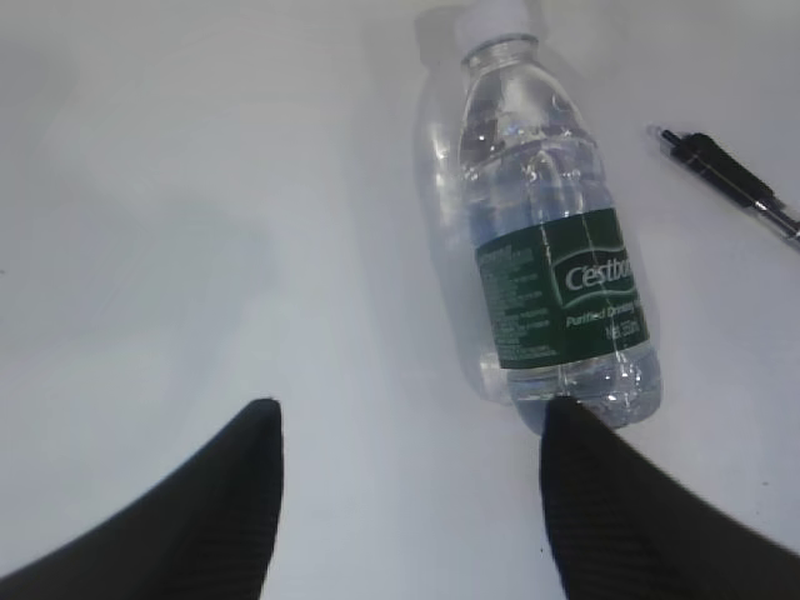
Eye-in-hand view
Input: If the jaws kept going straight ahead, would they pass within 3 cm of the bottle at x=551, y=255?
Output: No.
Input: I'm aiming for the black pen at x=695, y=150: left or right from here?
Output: right
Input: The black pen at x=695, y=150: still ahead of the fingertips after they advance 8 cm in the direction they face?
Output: Yes.
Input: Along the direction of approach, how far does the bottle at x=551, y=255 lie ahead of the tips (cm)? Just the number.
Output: 11.8
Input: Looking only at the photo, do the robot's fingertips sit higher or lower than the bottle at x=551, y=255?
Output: Lower.
